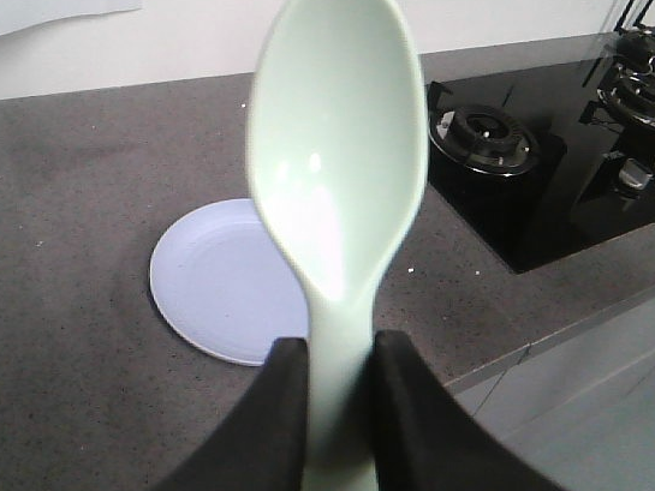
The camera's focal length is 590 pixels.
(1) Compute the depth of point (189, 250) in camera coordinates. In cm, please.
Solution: Close to 63.3 cm.
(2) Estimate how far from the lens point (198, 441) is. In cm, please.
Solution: Close to 50.9 cm.
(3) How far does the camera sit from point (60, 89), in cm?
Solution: It's roughly 79.7 cm from the lens.
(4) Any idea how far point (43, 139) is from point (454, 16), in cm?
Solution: About 73.6 cm apart.
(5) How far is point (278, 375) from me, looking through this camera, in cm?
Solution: 9.9 cm from the camera.
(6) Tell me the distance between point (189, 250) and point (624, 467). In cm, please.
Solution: Straight line: 137.7 cm.
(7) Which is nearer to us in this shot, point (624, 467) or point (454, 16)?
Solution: Point (454, 16), by the look of it.
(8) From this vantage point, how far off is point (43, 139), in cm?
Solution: I'd say 73.0 cm.
